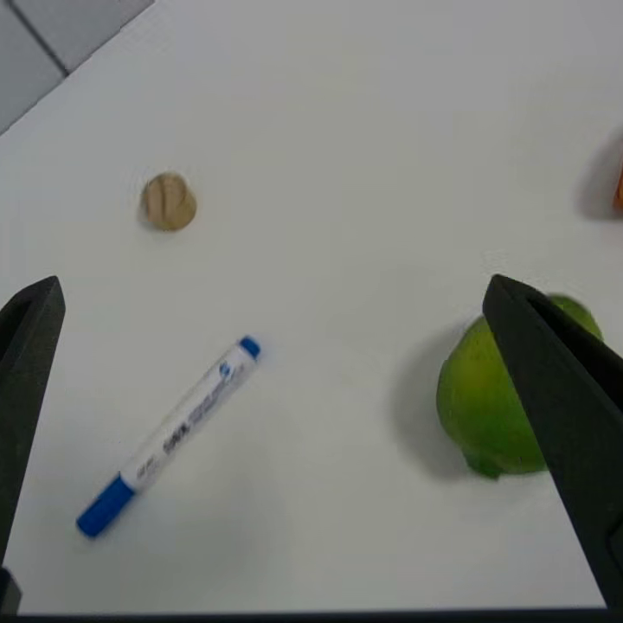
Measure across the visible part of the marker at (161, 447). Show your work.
Real size ≈ 14.5 cm
Edges: (84, 535), (256, 341)
Size in pixels = √((256 - 84)² + (535 - 341)²) = 259 px
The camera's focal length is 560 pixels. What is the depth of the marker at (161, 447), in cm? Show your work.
Depth = focal length × real size / size in pixels = 560 × 14.5 / 259 = 31.4 cm
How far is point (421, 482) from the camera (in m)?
0.282
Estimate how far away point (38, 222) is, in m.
0.408
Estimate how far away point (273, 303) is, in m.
0.335
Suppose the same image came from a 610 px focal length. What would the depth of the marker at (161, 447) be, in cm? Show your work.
Depth = focal length × real size / size in pixels = 610 × 14.5 / 259 = 34.2 cm
